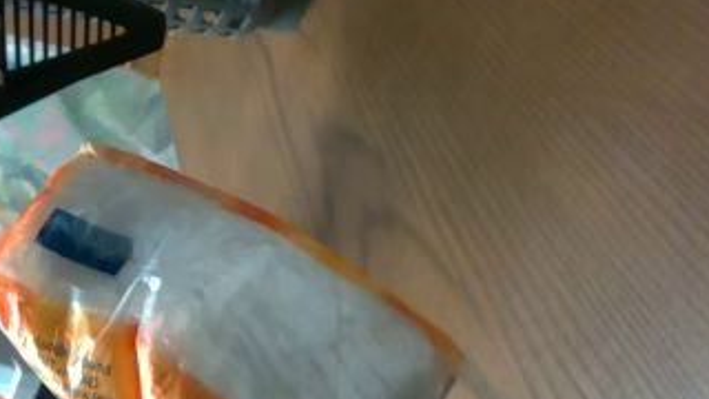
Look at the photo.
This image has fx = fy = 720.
**Question:** Which is at a greater distance from the camera, pixel x=213, y=384 or pixel x=444, y=284?
**Answer:** Pixel x=444, y=284

**Question:** What depth does the camera see pixel x=570, y=357 at?
**Answer:** 31.0 cm

**Question:** Is pixel x=231, y=320 less than 5 cm out from the lens? True or false?
**Answer:** False

**Question:** Is pixel x=699, y=1 at less than 60 cm from the camera? True or false?
**Answer:** True

**Question:** Let me know the depth of pixel x=355, y=258.
**Answer:** 46.6 cm

